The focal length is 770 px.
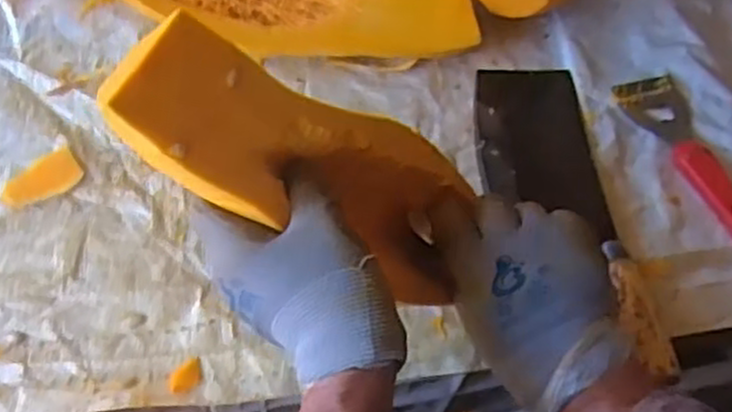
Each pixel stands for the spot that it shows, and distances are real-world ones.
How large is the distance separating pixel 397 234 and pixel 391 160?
0.055 m

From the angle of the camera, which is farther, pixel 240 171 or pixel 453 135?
pixel 453 135

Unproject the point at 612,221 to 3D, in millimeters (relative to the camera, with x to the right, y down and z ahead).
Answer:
(185, 11, 600)

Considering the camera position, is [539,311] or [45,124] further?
[45,124]

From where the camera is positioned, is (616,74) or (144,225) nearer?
(144,225)

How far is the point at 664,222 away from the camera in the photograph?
1.992ft

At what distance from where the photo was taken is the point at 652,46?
2.284 ft

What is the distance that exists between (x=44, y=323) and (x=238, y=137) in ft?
0.770

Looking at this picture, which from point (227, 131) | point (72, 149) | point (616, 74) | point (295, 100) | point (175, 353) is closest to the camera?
point (227, 131)

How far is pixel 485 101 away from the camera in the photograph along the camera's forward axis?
25.53 inches

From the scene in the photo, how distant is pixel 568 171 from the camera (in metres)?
0.617

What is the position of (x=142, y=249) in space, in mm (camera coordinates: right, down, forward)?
(-163, 32, 552)

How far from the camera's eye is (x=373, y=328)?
375mm

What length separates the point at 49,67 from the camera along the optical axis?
2.044 feet

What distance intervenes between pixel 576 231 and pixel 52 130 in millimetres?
401

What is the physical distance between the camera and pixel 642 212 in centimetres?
61.0

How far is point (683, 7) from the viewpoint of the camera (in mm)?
735

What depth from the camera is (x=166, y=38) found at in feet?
1.207

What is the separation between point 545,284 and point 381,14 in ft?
0.941

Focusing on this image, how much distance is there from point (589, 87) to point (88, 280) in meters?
0.435

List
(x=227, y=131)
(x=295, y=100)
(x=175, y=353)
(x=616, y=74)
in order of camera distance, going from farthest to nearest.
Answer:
(x=616, y=74) > (x=175, y=353) > (x=295, y=100) > (x=227, y=131)

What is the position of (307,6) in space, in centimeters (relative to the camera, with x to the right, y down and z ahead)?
(-4.8, -16.3, 62.3)

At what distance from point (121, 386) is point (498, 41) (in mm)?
426
